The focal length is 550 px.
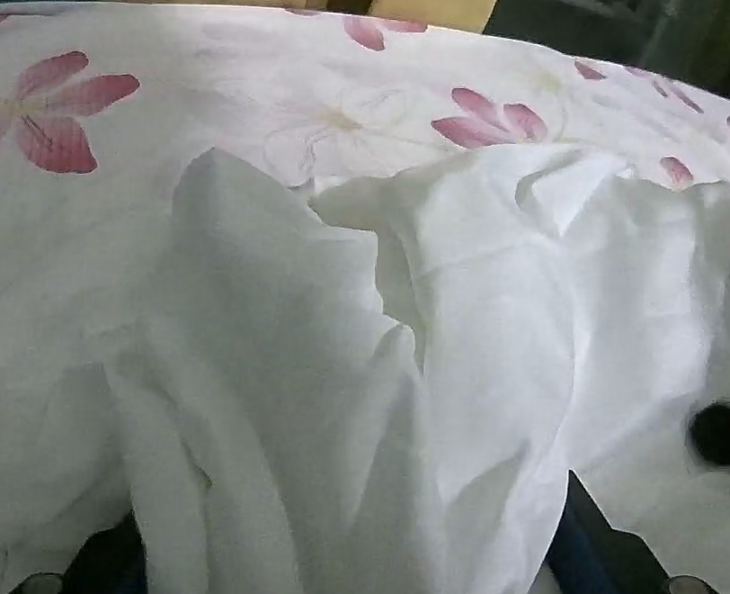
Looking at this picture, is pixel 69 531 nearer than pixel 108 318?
Yes

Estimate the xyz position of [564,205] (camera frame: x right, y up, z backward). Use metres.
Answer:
(0.054, 0.025, -0.143)

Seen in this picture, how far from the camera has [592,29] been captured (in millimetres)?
684

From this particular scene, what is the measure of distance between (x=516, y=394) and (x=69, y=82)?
226mm

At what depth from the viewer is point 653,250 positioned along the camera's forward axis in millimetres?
144

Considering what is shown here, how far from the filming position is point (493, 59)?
35.4 cm

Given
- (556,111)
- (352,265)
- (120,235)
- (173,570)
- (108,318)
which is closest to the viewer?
(173,570)

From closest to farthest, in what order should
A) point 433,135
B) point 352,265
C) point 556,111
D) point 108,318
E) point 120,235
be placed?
1. point 352,265
2. point 108,318
3. point 120,235
4. point 433,135
5. point 556,111

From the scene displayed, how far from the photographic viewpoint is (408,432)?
0.085 m

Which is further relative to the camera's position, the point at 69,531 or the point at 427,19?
the point at 427,19

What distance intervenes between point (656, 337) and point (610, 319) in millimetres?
15

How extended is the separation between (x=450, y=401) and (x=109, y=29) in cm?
27.1

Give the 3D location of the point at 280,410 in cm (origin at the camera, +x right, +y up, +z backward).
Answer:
(-1.4, -1.9, -9.2)

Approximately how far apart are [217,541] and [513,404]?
58 mm

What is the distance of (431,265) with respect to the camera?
0.363 ft

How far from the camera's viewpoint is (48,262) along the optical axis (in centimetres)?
14.6

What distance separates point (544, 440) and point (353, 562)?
0.042m

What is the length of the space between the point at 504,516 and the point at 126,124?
194 millimetres

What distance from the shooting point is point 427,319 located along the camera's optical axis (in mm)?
103

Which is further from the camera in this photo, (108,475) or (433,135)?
(433,135)

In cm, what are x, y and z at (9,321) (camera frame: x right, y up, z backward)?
(-9.6, -0.5, -12.9)

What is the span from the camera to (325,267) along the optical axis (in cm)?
10.4

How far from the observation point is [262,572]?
80 mm
